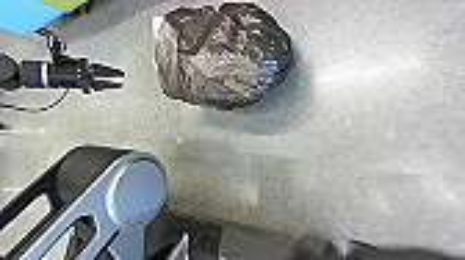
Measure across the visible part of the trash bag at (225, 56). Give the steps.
True size ≈ 33.6 cm
Endpoints: (156, 56), (292, 56)
Size in pixels = 292 - 156 = 136 px
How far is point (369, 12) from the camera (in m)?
0.592
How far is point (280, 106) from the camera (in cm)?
68.8
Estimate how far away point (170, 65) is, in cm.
63.0
